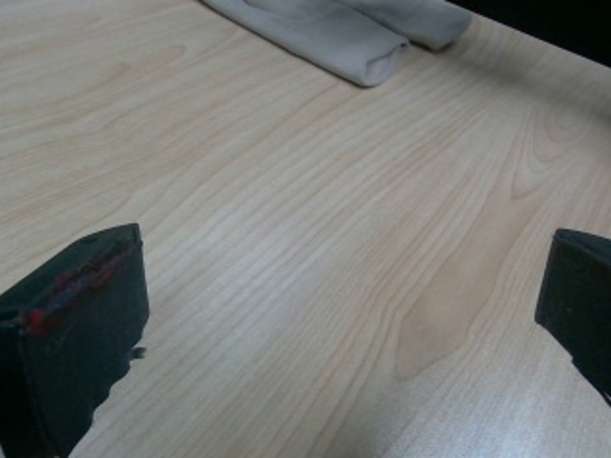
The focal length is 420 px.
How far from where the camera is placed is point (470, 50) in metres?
0.34

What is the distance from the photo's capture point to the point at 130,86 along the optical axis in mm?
234

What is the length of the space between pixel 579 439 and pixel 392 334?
0.07 meters

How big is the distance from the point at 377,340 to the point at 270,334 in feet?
0.13

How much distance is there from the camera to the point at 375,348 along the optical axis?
0.486ft

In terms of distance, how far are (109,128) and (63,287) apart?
16.5 centimetres

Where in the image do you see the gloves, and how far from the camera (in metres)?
(348, 33), 0.312 metres

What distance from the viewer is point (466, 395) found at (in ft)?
0.46

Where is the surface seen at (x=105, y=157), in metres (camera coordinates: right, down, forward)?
(-0.093, -0.034, 0.193)

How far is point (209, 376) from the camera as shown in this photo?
0.435 feet

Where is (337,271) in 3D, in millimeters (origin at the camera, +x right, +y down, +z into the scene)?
(13, 17, 168)

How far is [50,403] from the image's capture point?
60 millimetres

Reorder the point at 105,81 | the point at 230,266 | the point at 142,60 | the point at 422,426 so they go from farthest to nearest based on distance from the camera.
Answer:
the point at 142,60
the point at 105,81
the point at 230,266
the point at 422,426

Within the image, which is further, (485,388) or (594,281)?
(485,388)

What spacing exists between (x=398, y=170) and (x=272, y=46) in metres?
0.14

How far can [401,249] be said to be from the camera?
0.596ft

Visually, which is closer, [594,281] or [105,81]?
[594,281]

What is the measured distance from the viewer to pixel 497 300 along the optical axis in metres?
0.17
